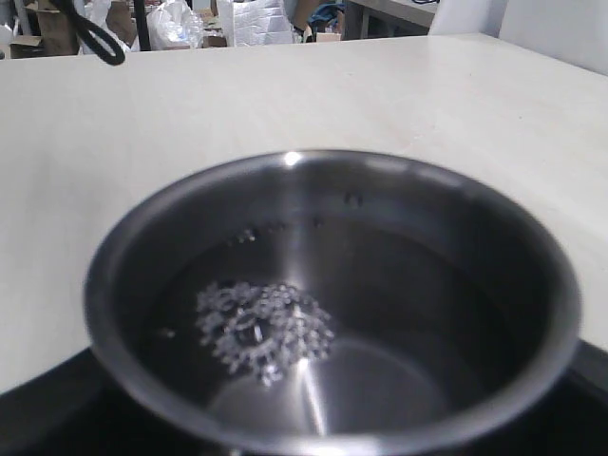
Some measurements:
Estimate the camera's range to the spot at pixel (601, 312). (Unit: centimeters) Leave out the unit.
19.2
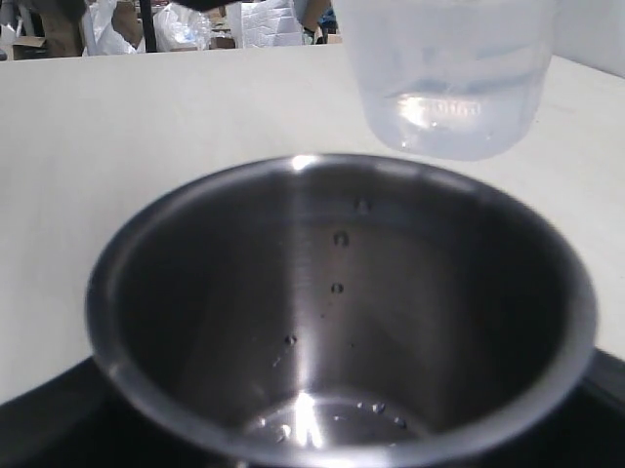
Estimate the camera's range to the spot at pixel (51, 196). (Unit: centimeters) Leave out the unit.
25.5
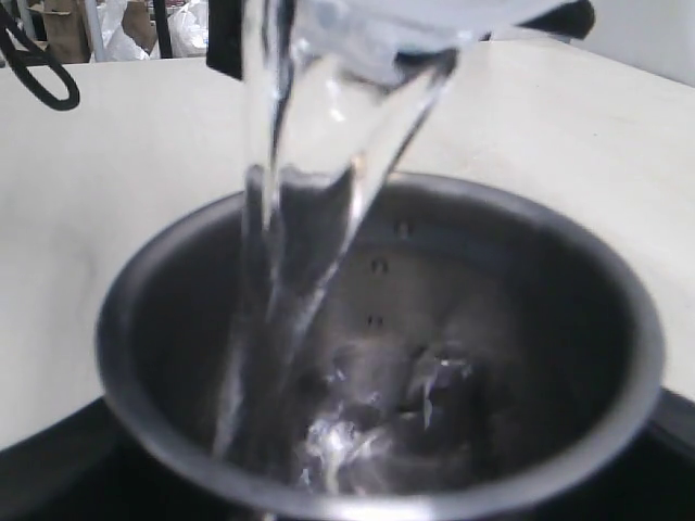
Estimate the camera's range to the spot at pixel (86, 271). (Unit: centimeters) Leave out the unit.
22.1
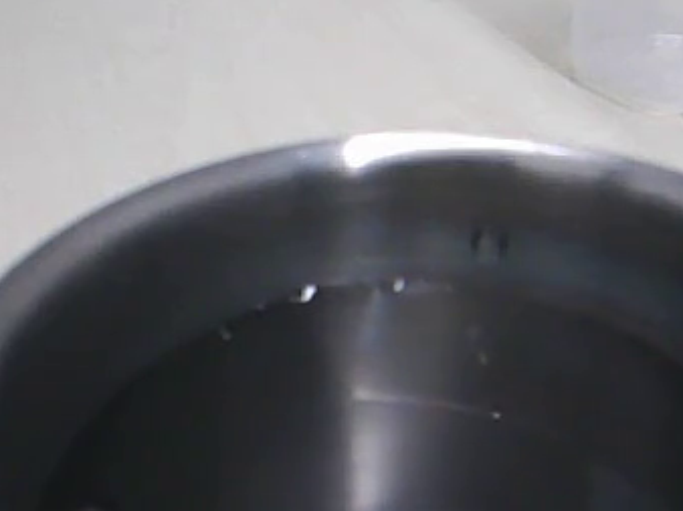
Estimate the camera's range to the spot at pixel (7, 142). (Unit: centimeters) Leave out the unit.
30.1
